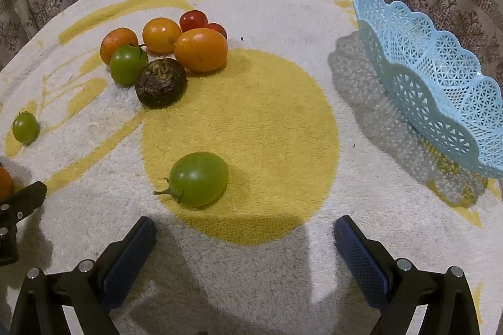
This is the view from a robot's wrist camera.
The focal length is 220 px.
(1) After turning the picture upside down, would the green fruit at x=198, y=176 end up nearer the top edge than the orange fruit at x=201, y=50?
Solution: yes
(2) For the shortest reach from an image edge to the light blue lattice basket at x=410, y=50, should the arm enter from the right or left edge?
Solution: right
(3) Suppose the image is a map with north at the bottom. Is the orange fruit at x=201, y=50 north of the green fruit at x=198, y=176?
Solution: no
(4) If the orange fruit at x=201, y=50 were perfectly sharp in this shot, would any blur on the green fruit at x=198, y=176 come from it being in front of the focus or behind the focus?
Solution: in front of the focus
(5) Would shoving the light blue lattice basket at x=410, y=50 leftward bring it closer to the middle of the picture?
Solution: yes
